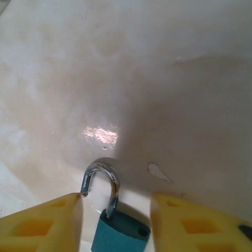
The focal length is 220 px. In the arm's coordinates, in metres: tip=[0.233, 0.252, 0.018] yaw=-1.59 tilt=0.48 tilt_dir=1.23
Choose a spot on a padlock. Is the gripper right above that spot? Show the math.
Padlock: pixel (121, 234)
Spot straight below the gripper: (126, 191)
Error right in the image ≈ 0.001 m
Error up in the image ≈ -0.015 m
Image right, in the arm's axes = (cos(yaw), sin(yaw)) = (cos(-1.59), sin(-1.59)) = (-0.019, -1.000)
Image up, in the arm's axes = (-sin(yaw), cos(yaw)) = (1.000, -0.019)
Move = error right × image right + error up × image up = 0.001 × (-0.019, -1.000) + (-0.015) × (1.000, -0.019) = (-0.015, -0.001) m
New position = tip + move = (0.233, 0.252) + (-0.015, -0.001) = (0.218, 0.251) m
Distance to move = √((-0.015)² + (-0.001)²) = 0.015 m
Lined up (within 0.02 m)? 0.015 < 0.02, so yes
